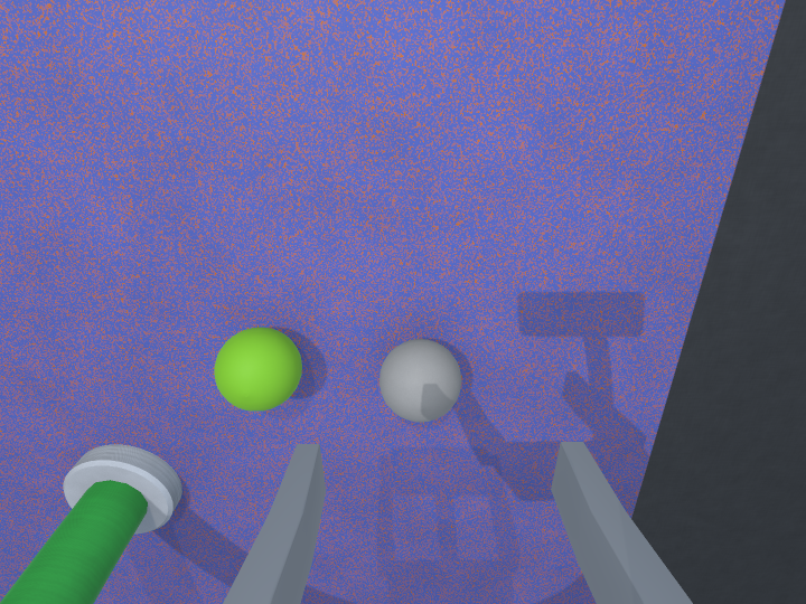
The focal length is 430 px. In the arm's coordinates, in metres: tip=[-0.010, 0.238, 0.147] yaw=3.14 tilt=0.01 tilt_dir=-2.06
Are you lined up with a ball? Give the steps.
Ball: pixel (420, 380)
Spot straight below the gripper: (419, 271)
Offset right in the image ≈ -0.001 m
Offset up in the image ≈ -0.053 m
Image right, in the arm's axes = (cos(yaw), sin(yaw)) = (cos(3.14), sin(3.14)) = (-1.000, 0.002)
Image up, in the arm's axes = (-sin(yaw), cos(yaw)) = (-0.002, -1.000)
Move = offset right * image right + offset up * image up = -0.001 * (-1.000, 0.002) + (-0.053) * (-0.002, -1.000) = (0.001, 0.053) m
Target = tip + move = (-0.010, 0.238) + (0.001, 0.053) = (-0.009, 0.291) m
Distance to move = sqrt(0.001^2 + 0.053^2) = 0.053 m
Lined up (within 0.02 m)? 0.053 >= 0.02, so no
